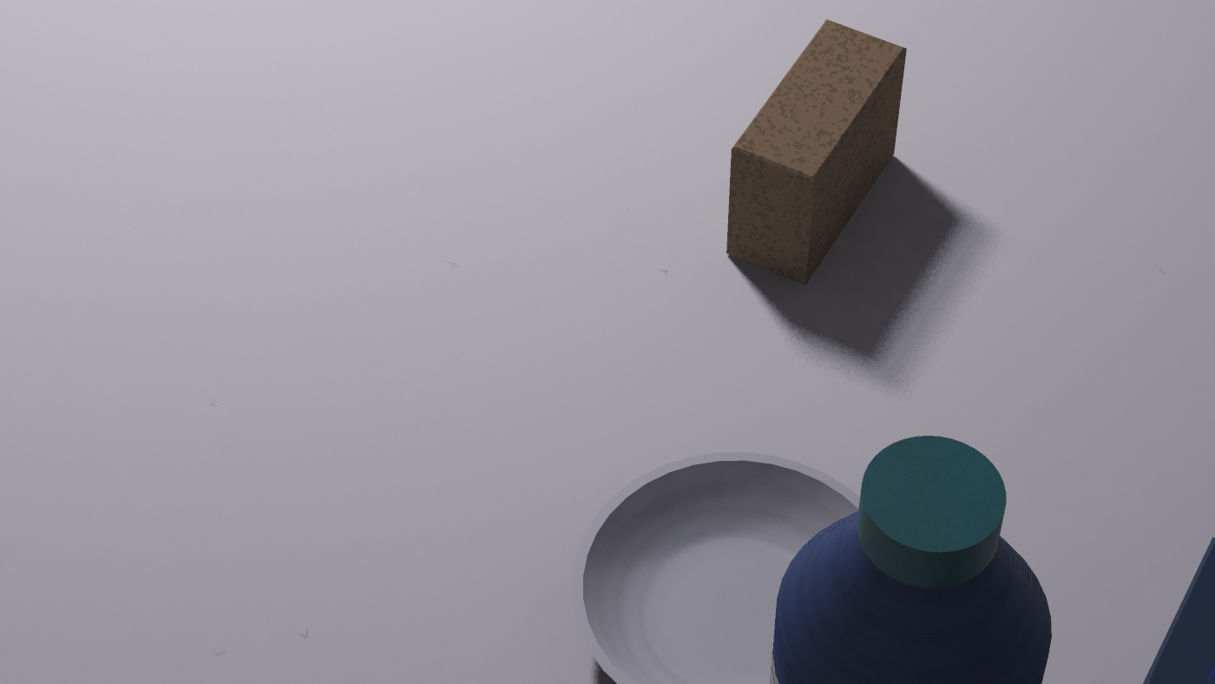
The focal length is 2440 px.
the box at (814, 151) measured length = 3 inches
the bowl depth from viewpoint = 27 inches
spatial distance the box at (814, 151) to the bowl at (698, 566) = 5 inches
